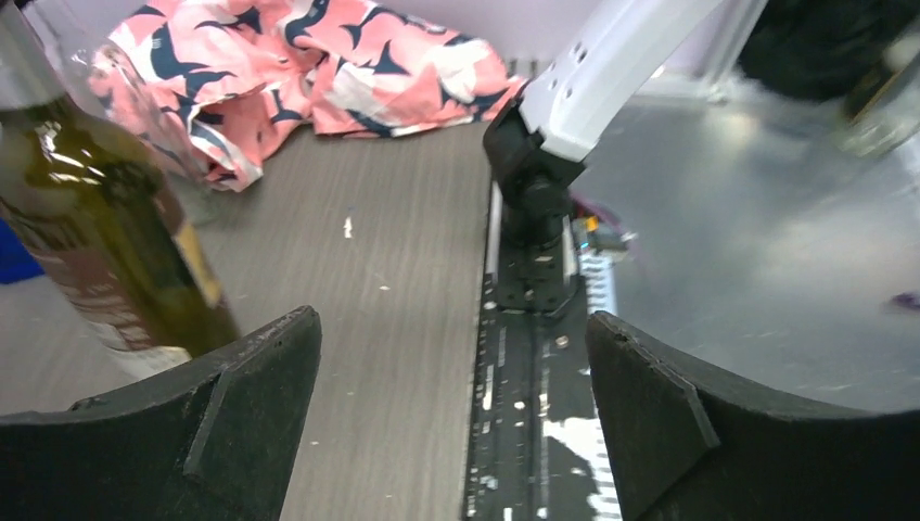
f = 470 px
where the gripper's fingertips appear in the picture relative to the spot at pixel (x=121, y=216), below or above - below
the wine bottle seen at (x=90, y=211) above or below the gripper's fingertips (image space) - above
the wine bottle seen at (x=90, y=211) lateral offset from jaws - 17.6 centimetres to the left
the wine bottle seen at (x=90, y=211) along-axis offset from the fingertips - 8.1 centimetres
